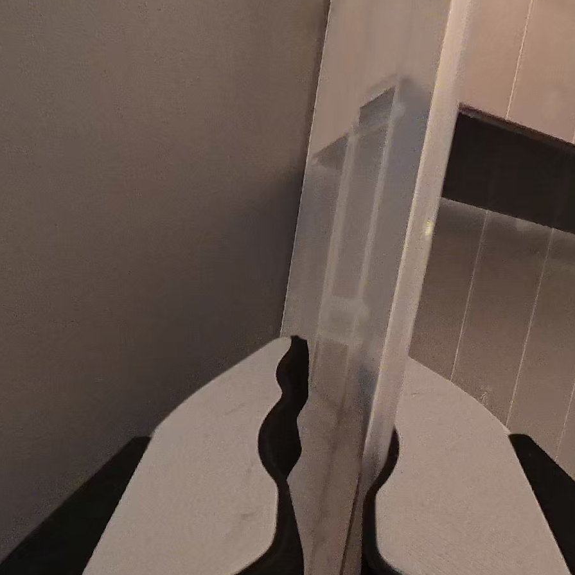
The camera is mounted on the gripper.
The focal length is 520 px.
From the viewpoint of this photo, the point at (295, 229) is 182mm away.
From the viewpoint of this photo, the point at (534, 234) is 205mm away.
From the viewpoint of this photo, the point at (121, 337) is 168mm away.
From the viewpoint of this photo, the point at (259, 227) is 180mm away.
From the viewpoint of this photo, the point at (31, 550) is 72mm away.
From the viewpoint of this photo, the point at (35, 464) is 162mm away.
